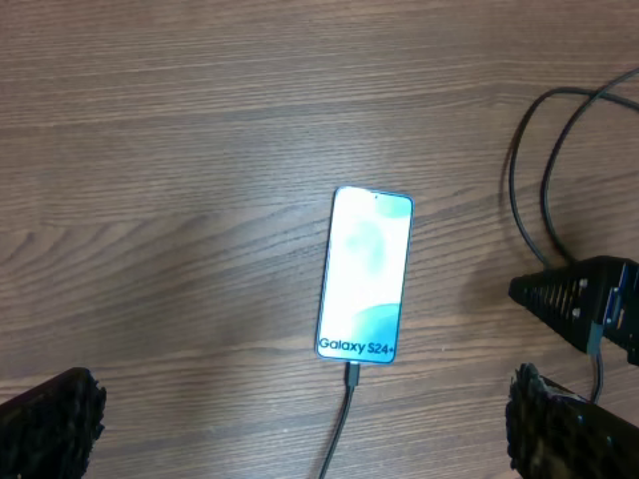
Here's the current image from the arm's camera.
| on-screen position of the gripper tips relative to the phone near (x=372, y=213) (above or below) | Below. |
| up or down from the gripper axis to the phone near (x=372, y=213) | Down. |
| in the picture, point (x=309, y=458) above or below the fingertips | Below. |
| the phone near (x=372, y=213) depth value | 0.402 m. |
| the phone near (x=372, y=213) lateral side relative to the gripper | Right. |
